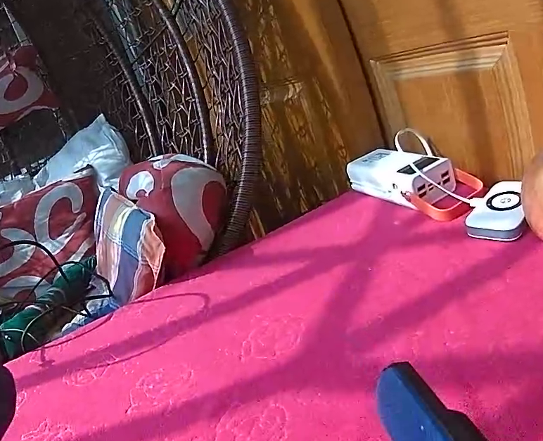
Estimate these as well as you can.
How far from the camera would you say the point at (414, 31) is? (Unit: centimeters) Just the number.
47.0
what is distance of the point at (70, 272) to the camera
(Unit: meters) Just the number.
0.714
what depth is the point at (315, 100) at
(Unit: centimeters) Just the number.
67.3
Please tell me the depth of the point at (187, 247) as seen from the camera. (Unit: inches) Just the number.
20.4
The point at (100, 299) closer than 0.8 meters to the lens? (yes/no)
Yes
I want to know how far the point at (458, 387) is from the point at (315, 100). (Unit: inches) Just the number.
20.7
